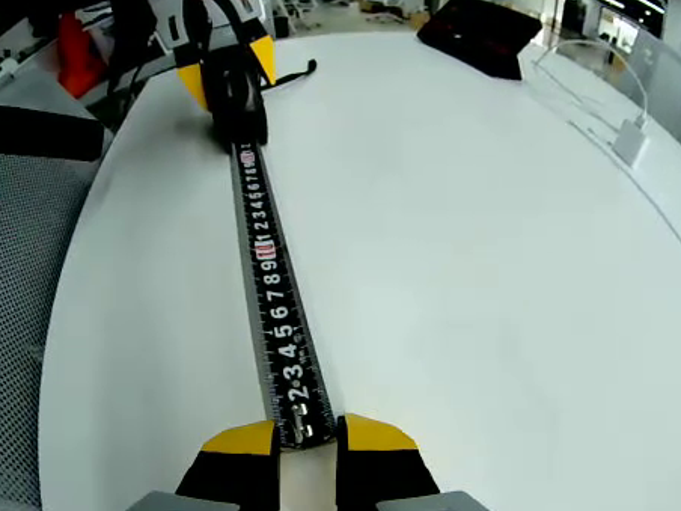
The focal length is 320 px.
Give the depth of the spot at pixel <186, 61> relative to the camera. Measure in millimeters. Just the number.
239
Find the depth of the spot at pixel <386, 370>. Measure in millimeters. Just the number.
136
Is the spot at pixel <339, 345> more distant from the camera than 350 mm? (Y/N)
N
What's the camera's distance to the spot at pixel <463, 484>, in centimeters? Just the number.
10.2
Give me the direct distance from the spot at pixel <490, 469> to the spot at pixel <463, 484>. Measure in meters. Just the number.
0.014
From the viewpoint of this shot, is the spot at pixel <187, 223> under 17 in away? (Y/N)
Y
